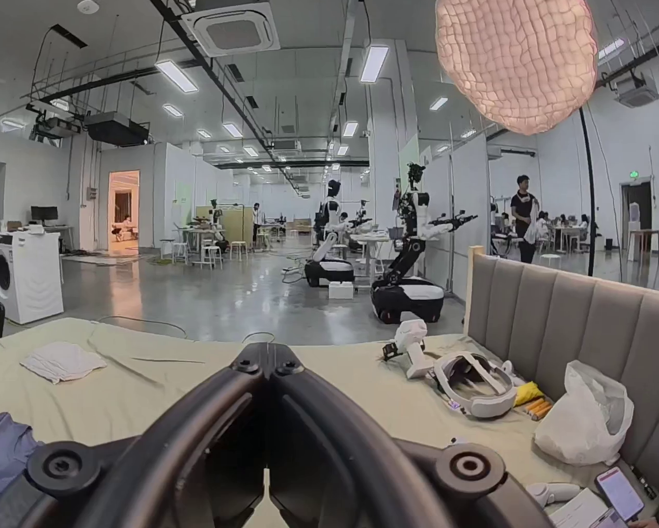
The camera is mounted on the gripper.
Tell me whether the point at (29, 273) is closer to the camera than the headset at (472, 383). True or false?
false

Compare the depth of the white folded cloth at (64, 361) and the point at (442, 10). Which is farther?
point at (442, 10)

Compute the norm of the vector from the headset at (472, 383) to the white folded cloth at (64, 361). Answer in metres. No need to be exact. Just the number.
1.29

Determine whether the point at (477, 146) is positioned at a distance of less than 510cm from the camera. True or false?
true

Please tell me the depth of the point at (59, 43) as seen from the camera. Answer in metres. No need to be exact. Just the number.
3.28

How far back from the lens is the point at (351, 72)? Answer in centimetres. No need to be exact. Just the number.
634

